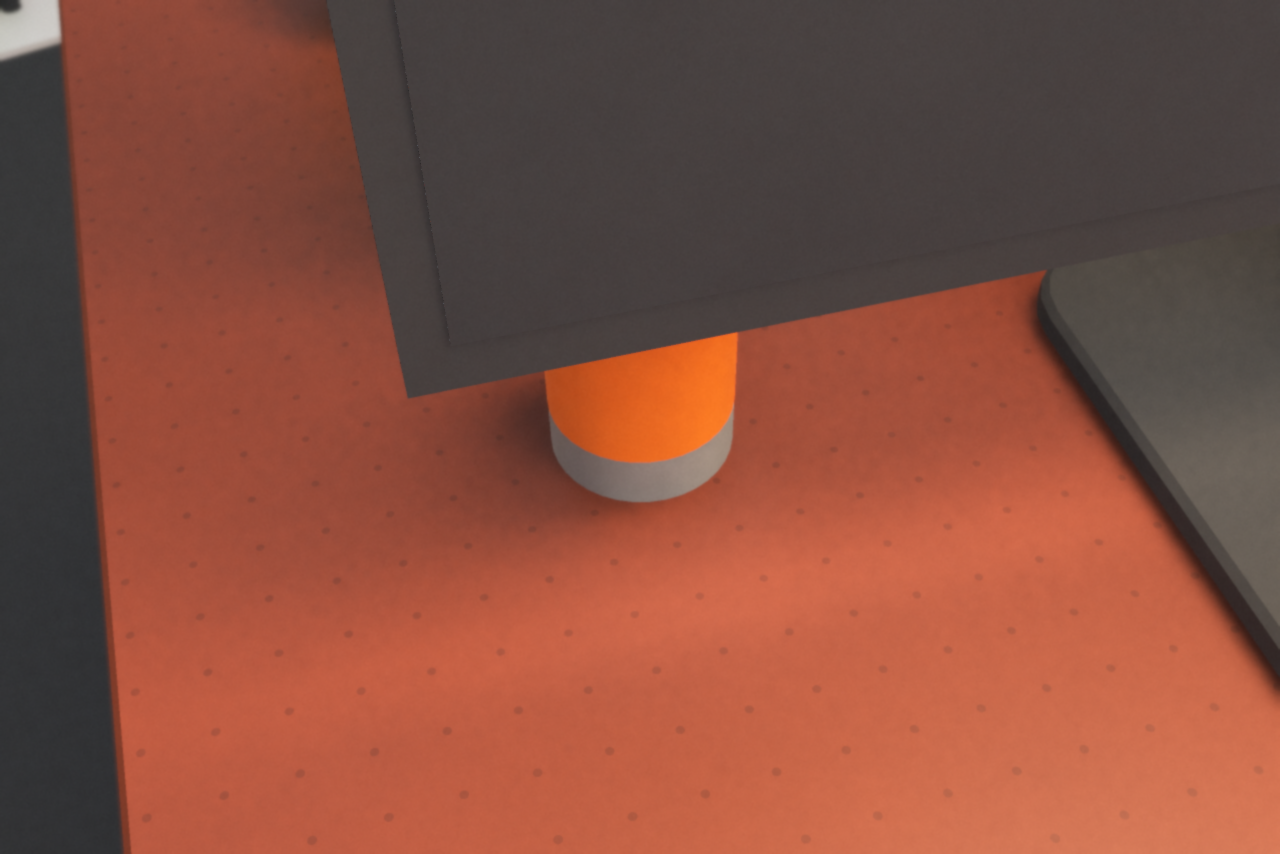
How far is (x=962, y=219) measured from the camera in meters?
0.251

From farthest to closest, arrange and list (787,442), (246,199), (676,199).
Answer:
(246,199) > (787,442) > (676,199)

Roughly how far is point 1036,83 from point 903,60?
0.027 metres

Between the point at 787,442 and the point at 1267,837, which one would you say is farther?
the point at 787,442

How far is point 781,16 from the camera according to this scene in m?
0.210

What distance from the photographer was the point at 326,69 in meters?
0.481

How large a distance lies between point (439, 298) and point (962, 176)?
0.093 meters

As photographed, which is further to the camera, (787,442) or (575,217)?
(787,442)

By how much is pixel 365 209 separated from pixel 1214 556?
0.261 m

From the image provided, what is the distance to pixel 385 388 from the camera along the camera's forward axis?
37.5 cm

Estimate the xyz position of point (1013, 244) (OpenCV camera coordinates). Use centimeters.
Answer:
(7.0, -3.4, 26.0)

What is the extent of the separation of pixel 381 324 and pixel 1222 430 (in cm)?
22.5

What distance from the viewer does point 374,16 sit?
0.193 meters

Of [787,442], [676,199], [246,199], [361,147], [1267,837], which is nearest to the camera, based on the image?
[361,147]

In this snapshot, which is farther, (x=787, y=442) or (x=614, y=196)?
(x=787, y=442)

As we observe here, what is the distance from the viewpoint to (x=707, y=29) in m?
0.208

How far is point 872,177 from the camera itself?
238 mm

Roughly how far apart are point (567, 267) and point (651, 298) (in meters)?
0.018

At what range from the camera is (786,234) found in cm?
24.2

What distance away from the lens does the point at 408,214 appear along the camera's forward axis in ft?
0.717

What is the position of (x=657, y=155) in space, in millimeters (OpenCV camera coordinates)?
(3, -43, 222)

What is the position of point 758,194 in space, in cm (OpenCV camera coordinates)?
(2.0, -3.9, 23.4)

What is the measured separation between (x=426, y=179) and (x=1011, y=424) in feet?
0.657
